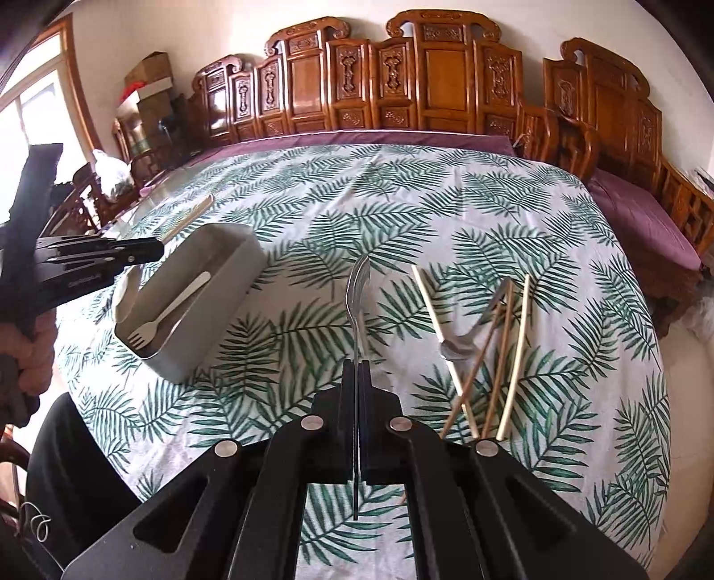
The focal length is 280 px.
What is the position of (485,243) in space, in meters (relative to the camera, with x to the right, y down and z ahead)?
(0.167, -0.075, 0.322)

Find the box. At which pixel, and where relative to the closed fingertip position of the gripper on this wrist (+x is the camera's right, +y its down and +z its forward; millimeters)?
[232, 263], offset (-137, -78, 152)

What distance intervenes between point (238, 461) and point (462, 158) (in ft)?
2.09

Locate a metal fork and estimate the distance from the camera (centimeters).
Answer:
(456,349), 23.3 centimeters

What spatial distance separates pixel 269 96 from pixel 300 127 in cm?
30.0

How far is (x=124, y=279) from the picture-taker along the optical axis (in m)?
0.21

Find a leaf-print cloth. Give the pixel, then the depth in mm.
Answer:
[379,201], 415 mm

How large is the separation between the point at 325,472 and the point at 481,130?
1.32 metres

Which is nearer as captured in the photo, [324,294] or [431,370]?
[431,370]

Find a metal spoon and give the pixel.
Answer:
(358, 290)

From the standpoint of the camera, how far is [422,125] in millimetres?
1042

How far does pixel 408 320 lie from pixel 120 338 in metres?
0.33

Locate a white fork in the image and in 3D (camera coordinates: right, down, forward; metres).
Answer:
[151,327], at (-0.268, 0.034, 0.287)

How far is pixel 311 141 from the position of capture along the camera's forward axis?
1.08m

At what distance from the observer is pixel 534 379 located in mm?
200

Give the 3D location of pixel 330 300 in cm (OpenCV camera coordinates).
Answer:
(-2.7, -0.1, 29.1)

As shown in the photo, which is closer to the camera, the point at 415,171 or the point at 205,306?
the point at 205,306

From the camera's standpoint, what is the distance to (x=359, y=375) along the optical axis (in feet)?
0.36

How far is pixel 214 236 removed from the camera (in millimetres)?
357

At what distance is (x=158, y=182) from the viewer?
1202 millimetres

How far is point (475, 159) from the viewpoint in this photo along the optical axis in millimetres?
511

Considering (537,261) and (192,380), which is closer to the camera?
(192,380)
